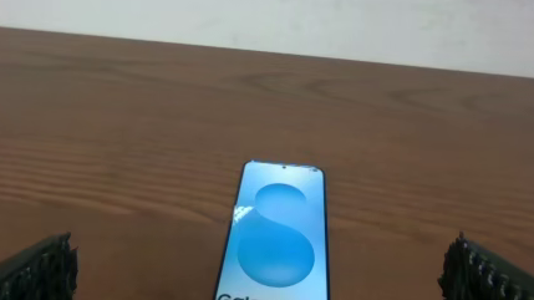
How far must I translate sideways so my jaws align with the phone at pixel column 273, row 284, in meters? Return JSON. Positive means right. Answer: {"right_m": 0.007}
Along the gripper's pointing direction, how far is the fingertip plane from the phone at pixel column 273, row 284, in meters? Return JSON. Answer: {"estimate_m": 0.120}
